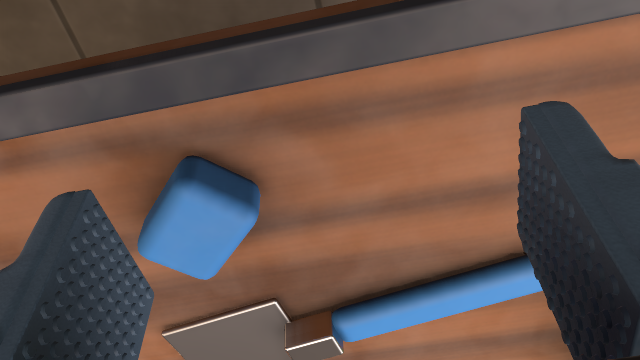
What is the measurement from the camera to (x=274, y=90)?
216 millimetres

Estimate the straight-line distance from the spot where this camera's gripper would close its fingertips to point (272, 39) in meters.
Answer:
0.09

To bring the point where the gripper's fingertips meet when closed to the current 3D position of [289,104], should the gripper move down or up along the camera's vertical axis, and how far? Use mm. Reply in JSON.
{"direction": "up", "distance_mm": 37}

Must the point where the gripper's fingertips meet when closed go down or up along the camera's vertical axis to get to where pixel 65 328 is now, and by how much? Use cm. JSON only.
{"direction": "down", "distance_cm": 2.1}

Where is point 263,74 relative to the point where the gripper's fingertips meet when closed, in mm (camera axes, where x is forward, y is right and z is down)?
(75, -20, -47)

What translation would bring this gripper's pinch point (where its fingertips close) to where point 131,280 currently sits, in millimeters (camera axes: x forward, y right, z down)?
(3, -44, 17)

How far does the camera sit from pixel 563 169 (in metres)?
0.10

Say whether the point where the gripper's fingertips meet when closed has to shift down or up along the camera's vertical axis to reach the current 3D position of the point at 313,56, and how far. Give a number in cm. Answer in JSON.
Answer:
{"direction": "up", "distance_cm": 5.3}

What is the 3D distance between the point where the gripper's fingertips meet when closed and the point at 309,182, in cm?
11.5

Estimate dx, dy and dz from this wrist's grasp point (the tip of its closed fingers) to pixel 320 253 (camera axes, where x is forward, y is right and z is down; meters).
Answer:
(0.143, 0.001, 0.029)

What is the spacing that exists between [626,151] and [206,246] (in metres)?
0.18

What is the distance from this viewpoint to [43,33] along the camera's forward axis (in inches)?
39.49

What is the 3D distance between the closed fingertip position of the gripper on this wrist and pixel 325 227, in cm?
13.3

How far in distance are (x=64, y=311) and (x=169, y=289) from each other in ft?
0.61

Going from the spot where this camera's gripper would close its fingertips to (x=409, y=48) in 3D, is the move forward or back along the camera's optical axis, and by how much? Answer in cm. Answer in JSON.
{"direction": "forward", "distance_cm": 7.0}

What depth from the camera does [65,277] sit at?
108 mm

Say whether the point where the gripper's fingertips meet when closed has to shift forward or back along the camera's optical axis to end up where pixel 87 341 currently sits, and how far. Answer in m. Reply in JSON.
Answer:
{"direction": "back", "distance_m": 0.019}

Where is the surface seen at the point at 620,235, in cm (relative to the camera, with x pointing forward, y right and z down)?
(8.4, 4.5, 0.8)

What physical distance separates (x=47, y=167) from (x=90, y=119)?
0.04m

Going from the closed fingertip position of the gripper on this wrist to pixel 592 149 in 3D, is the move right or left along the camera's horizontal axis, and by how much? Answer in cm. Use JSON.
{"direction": "right", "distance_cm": 5.0}
